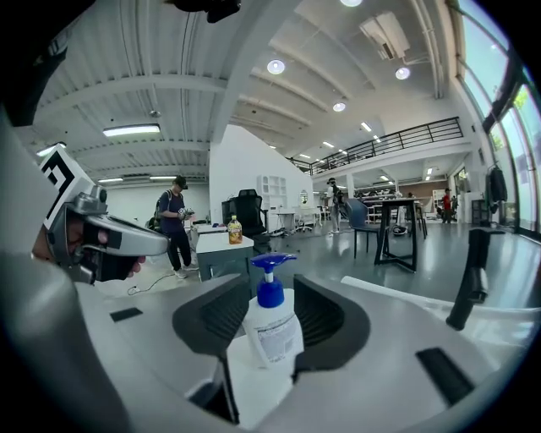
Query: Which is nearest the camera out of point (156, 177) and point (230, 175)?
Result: Point (230, 175).
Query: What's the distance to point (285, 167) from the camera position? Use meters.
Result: 4.58 metres.
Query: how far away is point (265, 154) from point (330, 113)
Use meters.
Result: 5.09 metres.
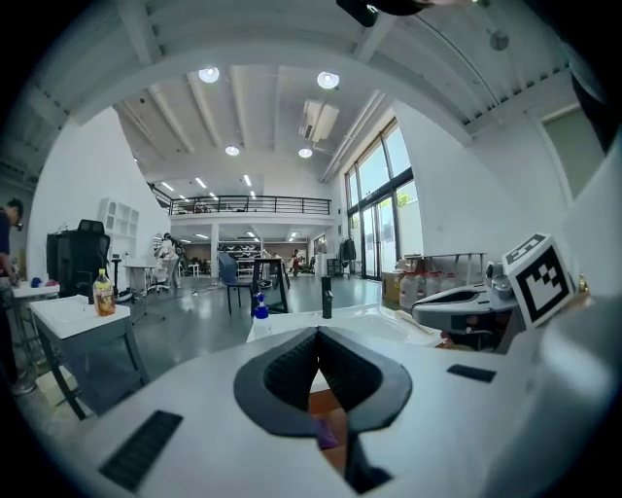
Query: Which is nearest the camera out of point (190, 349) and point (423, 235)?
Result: Point (190, 349).
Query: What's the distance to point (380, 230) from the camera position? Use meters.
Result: 4.04 metres.
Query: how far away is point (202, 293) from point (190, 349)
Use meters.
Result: 2.34 metres.
